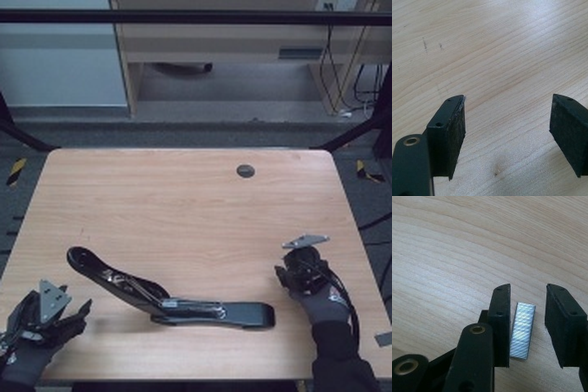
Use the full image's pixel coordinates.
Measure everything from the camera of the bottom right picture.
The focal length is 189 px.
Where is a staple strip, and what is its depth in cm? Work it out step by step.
Pixel: (523, 329)
Endpoints: (517, 357), (526, 303)
Apparent size = sqrt((526 - 517)**2 + (357 - 303)**2) = 55 px
Actual size ~ 3.4 cm
Distance = focal length * actual size / apparent size = 189 * 3.4 / 55 = 11.7 cm
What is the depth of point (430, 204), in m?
0.161
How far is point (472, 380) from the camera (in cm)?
4.8
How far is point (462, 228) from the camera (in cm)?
15.4
